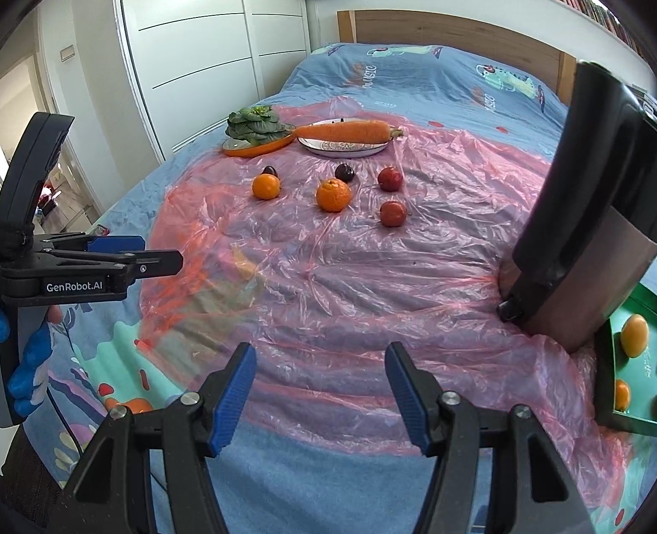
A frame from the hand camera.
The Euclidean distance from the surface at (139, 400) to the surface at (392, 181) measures 39.8cm.
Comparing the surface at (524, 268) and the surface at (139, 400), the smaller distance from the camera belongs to the surface at (524, 268).
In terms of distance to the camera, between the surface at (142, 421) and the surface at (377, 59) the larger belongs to the surface at (377, 59).
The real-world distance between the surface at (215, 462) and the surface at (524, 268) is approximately 25.8cm.
